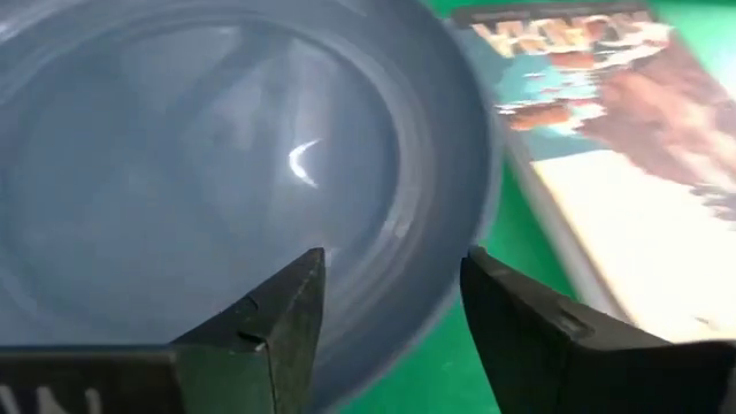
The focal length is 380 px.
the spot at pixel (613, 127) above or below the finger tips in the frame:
above
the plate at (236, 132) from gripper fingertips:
0.09 m
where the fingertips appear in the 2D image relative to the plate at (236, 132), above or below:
below
